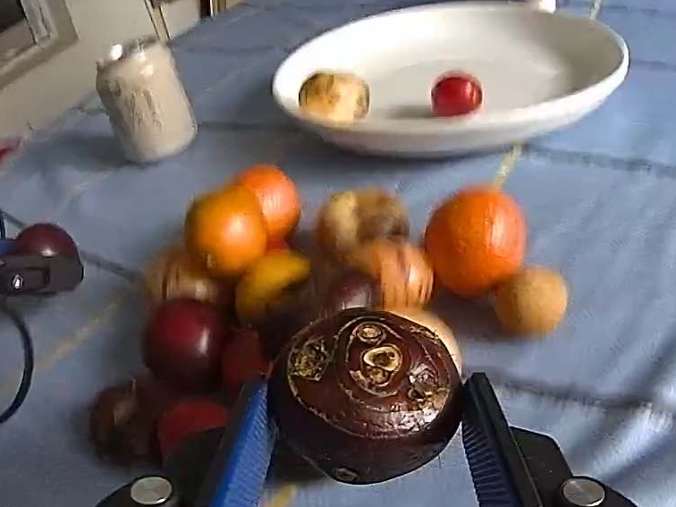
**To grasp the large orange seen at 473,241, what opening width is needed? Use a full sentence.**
Side to side, the width of the large orange seen at 473,241 is about 43mm.

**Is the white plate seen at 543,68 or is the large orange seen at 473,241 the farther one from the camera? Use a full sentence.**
Of the white plate seen at 543,68 and the large orange seen at 473,241, the one with the larger depth is the white plate.

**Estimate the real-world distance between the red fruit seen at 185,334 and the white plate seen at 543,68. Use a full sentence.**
The real-world distance between the red fruit seen at 185,334 and the white plate seen at 543,68 is approximately 332mm.

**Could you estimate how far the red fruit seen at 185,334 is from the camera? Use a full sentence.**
From the lens, the red fruit seen at 185,334 is about 206mm away.

